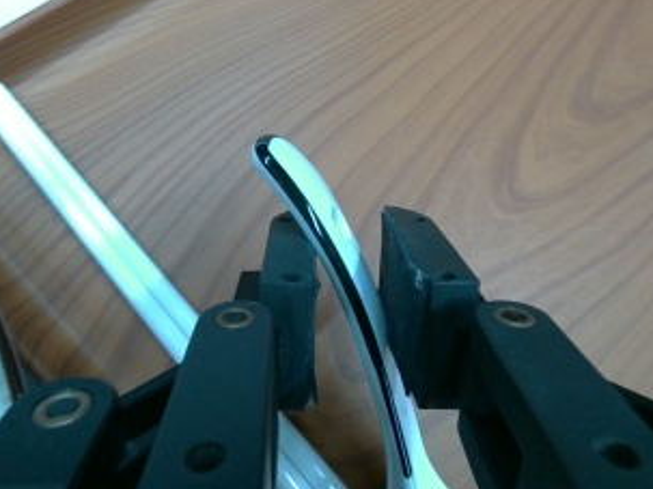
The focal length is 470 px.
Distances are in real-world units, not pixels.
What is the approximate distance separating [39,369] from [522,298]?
130 millimetres

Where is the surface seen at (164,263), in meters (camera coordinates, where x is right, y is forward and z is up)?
(-0.042, 0.121, -0.005)

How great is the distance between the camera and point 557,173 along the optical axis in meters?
0.155

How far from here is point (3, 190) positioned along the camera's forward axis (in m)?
0.117

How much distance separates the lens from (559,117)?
0.526 feet

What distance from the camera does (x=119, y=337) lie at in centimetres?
11.5

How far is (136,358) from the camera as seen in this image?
0.115 m

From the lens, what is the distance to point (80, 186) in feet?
0.393

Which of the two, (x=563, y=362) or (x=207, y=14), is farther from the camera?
(x=207, y=14)

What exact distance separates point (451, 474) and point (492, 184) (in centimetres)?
8.6

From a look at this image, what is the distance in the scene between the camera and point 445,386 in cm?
8.2

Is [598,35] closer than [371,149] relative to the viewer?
No

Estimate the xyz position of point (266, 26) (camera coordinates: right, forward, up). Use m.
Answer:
(-0.019, 0.144, 0.067)

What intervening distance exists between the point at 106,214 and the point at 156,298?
1.01 inches

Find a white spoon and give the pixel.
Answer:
(335, 220)

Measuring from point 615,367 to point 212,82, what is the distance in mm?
149

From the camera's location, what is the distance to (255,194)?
0.429 feet
